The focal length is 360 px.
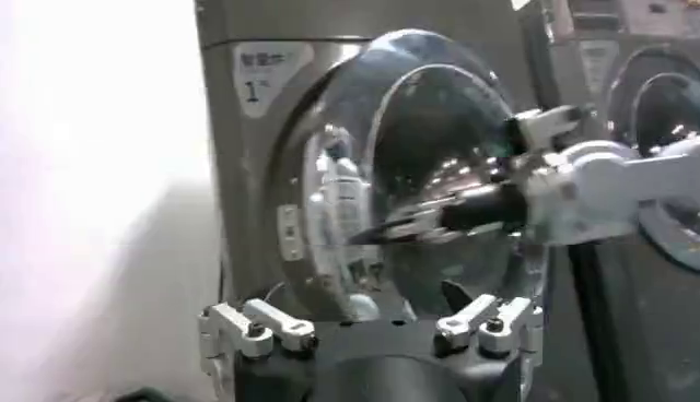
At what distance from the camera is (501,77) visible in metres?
0.75

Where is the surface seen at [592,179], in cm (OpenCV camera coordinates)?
(25.4, -2.7, 37.8)

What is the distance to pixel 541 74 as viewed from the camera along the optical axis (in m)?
0.86

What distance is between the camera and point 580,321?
28.46 inches

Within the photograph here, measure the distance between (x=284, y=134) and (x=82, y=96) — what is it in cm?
107.1

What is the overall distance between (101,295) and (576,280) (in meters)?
1.39

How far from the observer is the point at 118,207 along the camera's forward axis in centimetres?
123.5

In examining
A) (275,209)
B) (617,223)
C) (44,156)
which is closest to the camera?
(617,223)

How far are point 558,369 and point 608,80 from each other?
2.187 feet

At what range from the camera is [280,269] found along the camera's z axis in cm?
55.3

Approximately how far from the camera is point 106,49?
1258 mm

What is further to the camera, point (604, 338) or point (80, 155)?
point (80, 155)

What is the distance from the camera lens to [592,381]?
2.342 ft

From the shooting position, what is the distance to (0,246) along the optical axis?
1.11 meters

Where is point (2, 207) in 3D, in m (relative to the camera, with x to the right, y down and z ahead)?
(-1.092, 0.004, 1.126)

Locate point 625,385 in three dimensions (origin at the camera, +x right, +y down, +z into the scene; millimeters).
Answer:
(551, 361, 721)

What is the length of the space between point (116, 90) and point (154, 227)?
0.50 m

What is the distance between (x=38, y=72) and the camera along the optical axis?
1195mm

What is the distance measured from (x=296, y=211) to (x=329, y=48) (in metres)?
0.28

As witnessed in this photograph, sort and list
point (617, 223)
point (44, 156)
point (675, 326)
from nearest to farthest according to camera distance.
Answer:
1. point (617, 223)
2. point (675, 326)
3. point (44, 156)

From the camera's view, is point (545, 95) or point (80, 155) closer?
point (545, 95)

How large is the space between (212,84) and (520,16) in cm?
76.0

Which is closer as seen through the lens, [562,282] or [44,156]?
[562,282]
